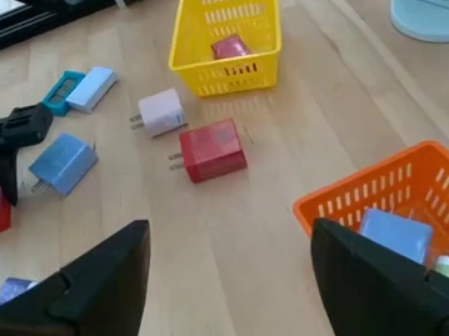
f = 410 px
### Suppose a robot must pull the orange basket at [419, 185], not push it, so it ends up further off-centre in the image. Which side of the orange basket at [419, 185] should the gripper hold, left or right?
right

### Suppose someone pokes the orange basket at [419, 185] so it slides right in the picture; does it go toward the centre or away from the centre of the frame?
away from the centre

